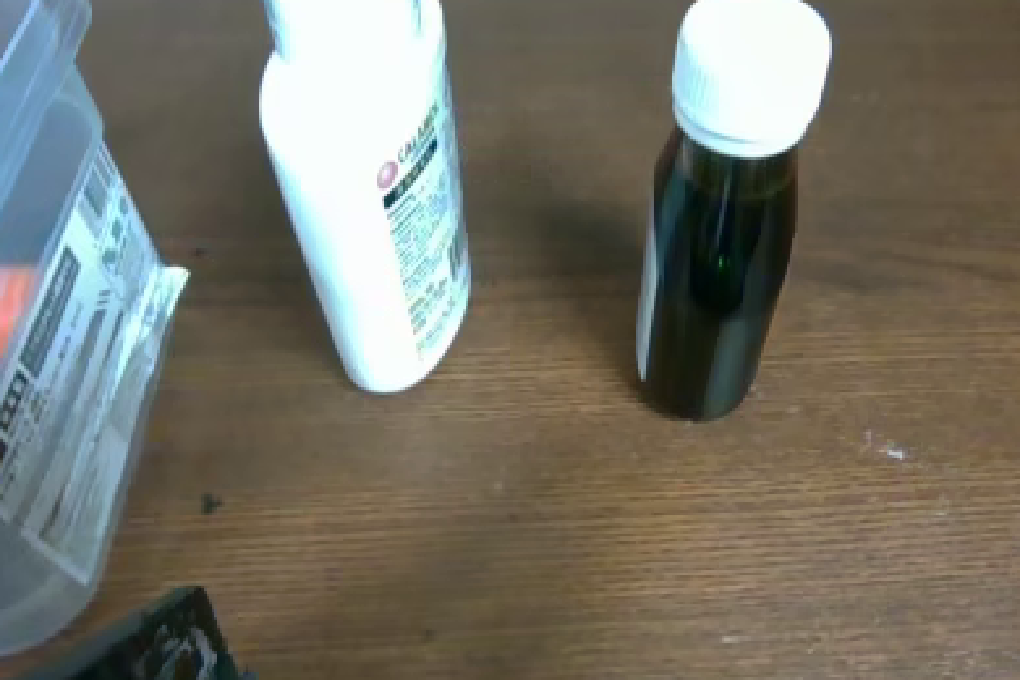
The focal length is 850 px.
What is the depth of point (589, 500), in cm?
22.3
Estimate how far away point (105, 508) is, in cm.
19.2
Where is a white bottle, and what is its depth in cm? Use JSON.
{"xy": [362, 194], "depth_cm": 17.8}
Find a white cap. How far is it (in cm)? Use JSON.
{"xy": [751, 71], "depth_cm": 16.1}
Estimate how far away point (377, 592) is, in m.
0.206
